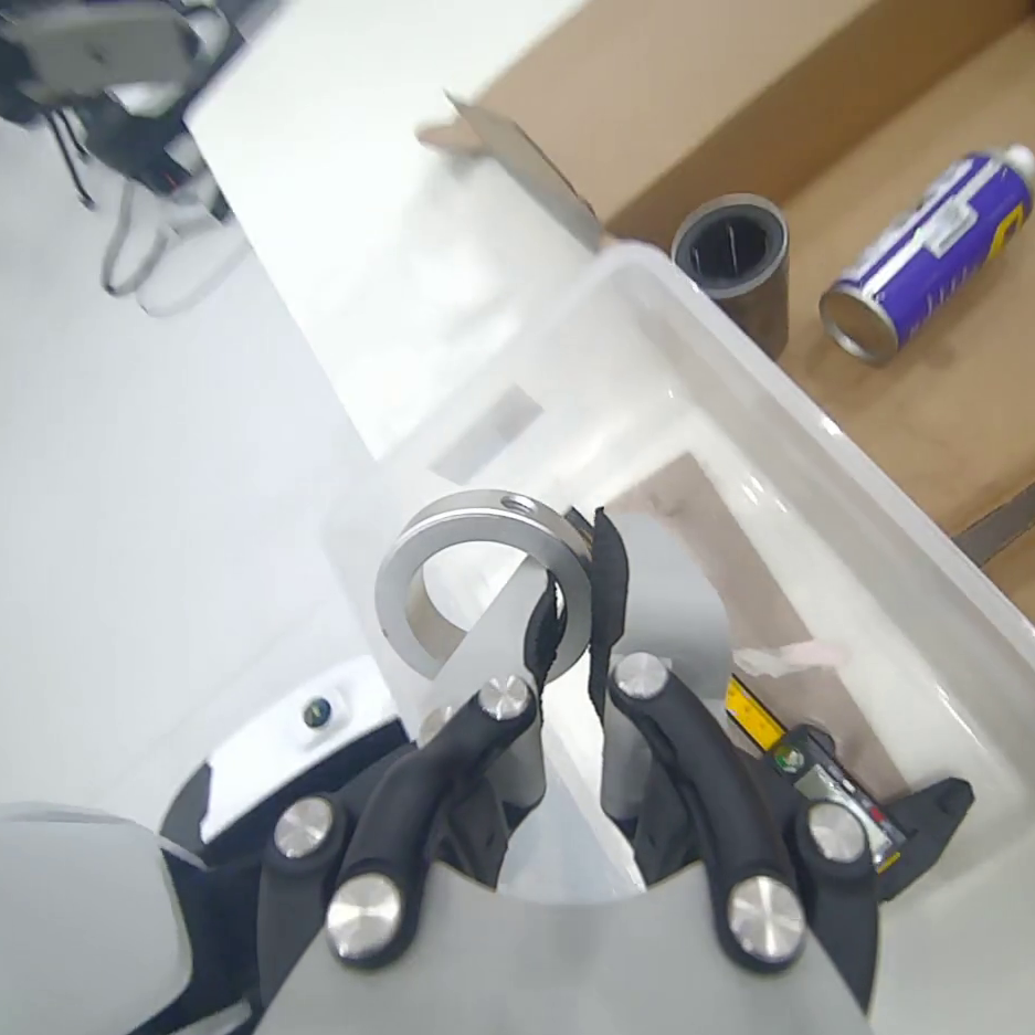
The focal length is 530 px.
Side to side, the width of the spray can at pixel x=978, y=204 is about 39 mm.
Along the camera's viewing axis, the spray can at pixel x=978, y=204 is 217 mm out.
